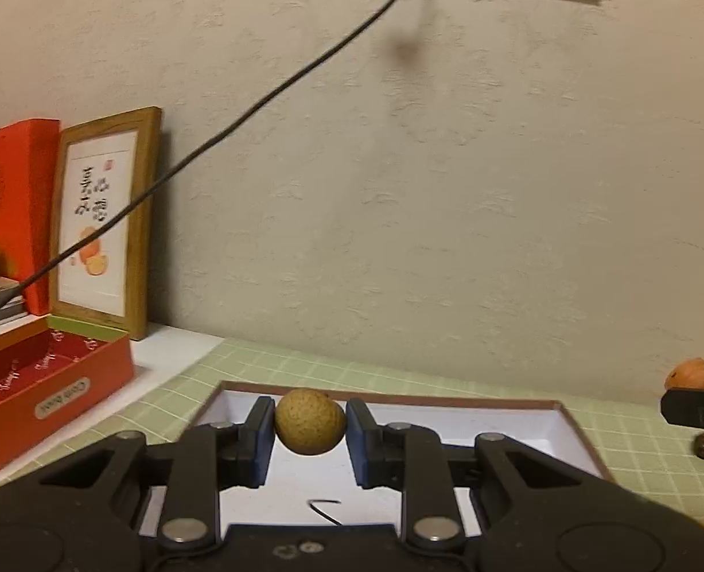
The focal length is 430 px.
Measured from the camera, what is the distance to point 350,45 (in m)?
0.48

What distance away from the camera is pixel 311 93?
51.1 centimetres

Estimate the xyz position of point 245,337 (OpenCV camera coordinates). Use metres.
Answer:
(-0.157, 0.076, 0.622)

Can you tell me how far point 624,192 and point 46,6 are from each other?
113.9 cm

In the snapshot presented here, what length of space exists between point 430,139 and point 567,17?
24.5 centimetres

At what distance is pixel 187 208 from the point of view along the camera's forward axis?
1.982 ft

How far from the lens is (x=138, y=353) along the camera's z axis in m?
0.54

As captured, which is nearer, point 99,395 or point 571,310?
point 99,395

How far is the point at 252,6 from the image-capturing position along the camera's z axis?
50.0 cm

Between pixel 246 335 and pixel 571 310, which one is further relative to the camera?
pixel 246 335

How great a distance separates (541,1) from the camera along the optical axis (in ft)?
1.30

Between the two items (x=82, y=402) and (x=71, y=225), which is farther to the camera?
(x=71, y=225)

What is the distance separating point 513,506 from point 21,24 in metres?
1.21

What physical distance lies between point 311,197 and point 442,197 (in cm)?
16.7

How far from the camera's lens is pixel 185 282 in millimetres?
633

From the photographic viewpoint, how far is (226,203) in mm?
583

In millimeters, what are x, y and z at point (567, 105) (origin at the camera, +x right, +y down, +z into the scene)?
(255, -211, 424)

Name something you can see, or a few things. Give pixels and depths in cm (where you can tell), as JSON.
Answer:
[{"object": "open red box", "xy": [30, 382]}, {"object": "tall red box", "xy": [16, 204], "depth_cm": 60.0}, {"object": "round tan speckled fruit", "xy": [310, 420], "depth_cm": 13.0}, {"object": "black cable", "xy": [231, 127]}]
